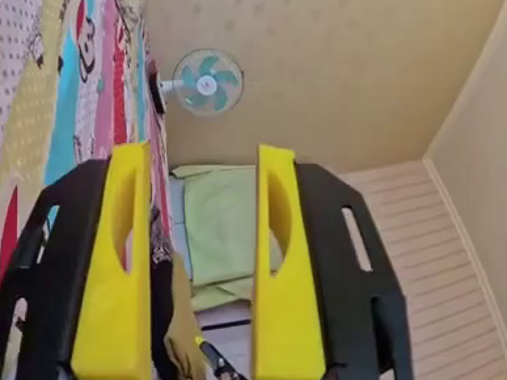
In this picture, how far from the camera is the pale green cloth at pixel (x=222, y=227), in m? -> 2.863 metres
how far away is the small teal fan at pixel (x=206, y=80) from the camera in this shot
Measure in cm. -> 207.0 centimetres
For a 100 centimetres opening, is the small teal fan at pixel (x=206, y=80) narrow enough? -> yes
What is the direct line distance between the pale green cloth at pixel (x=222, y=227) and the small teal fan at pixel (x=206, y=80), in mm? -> 1267 millimetres
